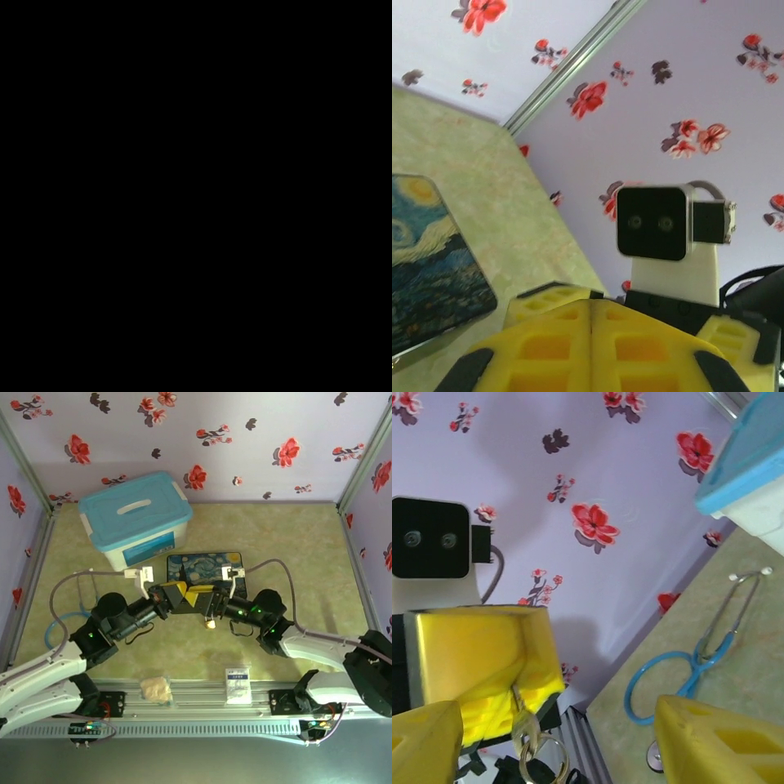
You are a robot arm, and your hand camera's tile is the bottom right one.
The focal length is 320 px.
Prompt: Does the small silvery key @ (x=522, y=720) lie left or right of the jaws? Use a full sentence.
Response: In this image, the small silvery key @ (x=522, y=720) sits on the gripper's left.

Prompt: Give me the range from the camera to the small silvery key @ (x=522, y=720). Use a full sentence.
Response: The camera sees the small silvery key @ (x=522, y=720) at a depth of 3.9 in.

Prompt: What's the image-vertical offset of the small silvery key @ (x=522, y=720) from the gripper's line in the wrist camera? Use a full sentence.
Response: The tool-frame vertical offset from the gripper line to the small silvery key @ (x=522, y=720) comes out to 0.3 in down.

